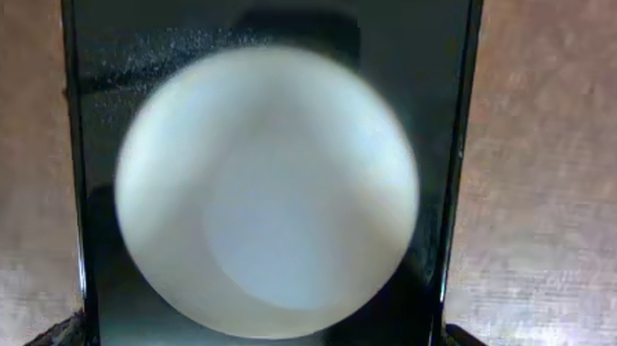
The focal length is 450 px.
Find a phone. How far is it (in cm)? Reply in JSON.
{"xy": [175, 0], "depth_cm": 8.0}
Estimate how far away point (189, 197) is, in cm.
8.5
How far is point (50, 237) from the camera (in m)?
0.095
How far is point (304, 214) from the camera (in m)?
0.086
